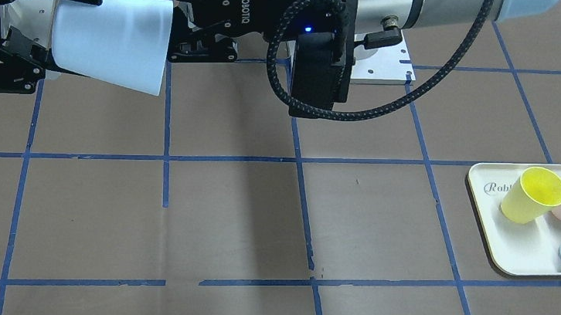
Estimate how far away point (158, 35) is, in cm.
39.8
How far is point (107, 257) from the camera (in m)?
0.868
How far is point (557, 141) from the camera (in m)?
1.031
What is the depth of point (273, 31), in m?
0.383
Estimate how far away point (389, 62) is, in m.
1.088
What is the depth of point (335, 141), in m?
1.004
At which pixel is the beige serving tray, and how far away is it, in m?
(535, 246), 0.909 m
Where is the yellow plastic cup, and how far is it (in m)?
(536, 191), 0.919 m
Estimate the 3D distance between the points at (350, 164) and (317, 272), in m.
0.228
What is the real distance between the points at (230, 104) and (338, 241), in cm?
33.7
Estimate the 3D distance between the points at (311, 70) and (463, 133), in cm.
81.4
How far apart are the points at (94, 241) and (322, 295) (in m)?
0.378
